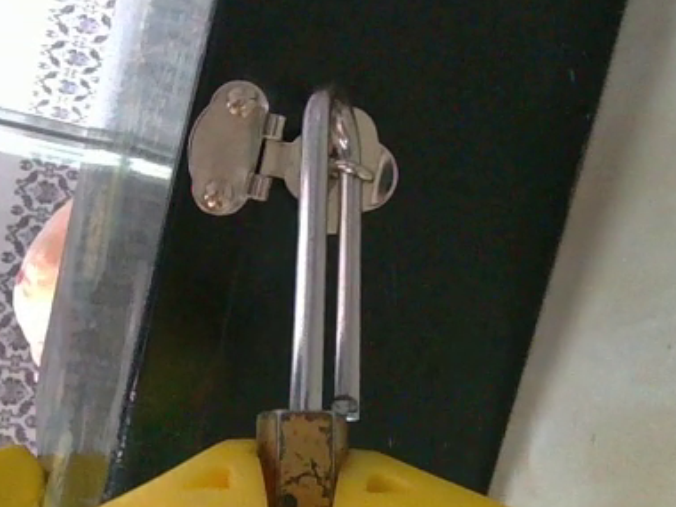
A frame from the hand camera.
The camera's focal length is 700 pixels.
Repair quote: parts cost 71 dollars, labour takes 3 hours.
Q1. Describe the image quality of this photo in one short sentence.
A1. The photo is somewhat soft and grainy, with bright glare near the upper left.

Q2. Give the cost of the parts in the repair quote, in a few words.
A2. 71 dollars

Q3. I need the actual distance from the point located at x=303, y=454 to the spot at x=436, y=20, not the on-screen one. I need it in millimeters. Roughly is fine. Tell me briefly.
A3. Roughly 83 mm.

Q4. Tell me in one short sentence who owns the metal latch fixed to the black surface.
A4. The photo can't show who owns the latch.

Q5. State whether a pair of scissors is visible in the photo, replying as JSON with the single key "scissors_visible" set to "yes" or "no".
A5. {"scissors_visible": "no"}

